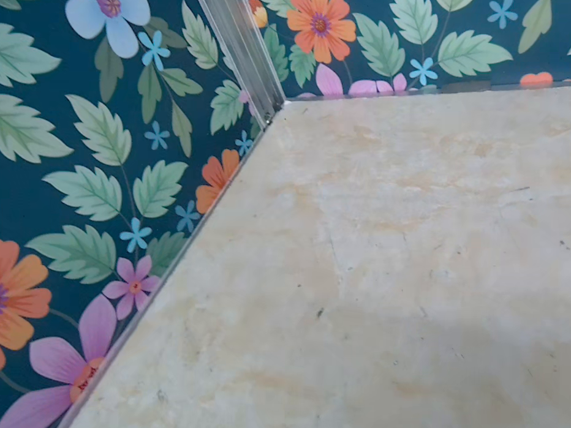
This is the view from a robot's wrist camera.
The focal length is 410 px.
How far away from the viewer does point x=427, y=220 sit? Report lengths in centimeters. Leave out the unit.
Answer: 33.4
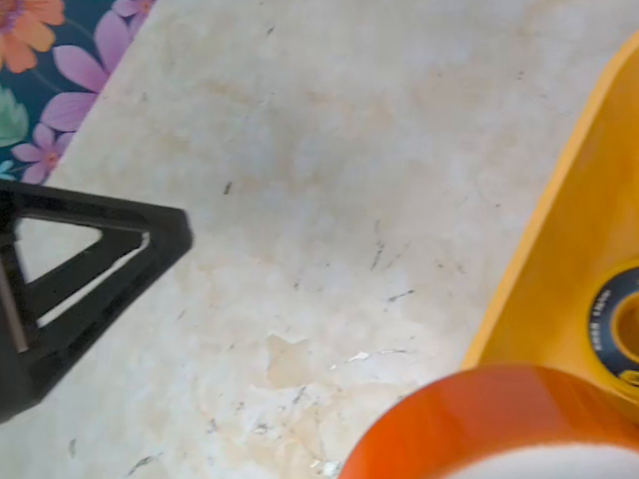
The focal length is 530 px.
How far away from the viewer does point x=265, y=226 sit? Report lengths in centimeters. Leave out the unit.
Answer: 35.2
